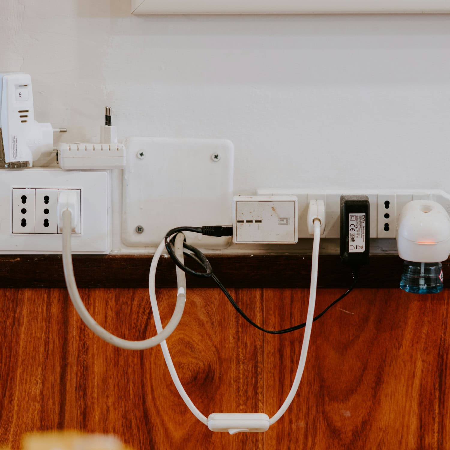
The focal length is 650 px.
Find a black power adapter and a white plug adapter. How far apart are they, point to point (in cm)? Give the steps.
Black power adapter: pixel (354, 230), depth ≈ 63.4 cm
White plug adapter: pixel (94, 151), depth ≈ 63.7 cm
Difference across the image ≈ 26.5 cm
Depth difference = 63.7 − 63.4 = 0.3 cm
Total distance = √(difference across the image² + depth difference²) = √(26.5² + 0.3²) = 26.5 cm
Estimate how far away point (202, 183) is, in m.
0.670
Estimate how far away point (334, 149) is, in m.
0.678
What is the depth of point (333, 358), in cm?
68.9
